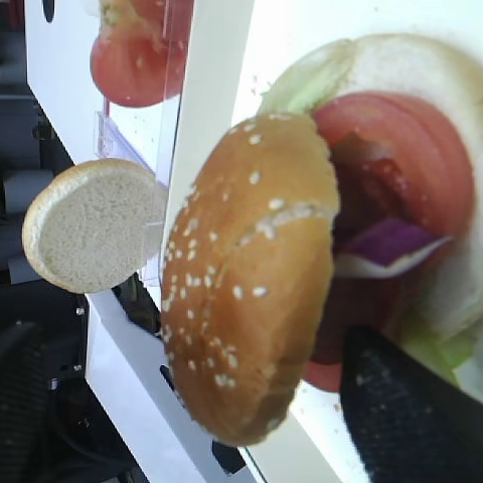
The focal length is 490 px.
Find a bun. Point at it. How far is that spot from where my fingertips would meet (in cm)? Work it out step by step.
Where the fingertips would meet: pixel (193, 362), depth ≈ 11.9 cm
Bun: pixel (248, 274), depth ≈ 9.8 cm
Ahead = object depth - fingertip depth = 9.8 - 11.9 = -2.1 cm
Right of the fingertips ≈ 1.1 cm
Down from the fingertips ≈ -2.3 cm
Straight-line distance = √(ahead² + right² + down²) = √((-2.1)² + 1.1² + (-2.3)²) = 3.3 cm
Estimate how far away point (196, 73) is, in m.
0.22
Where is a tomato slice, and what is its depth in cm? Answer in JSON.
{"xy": [399, 158], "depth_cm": 12.1}
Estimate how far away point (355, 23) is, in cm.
16.0
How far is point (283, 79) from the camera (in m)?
0.16
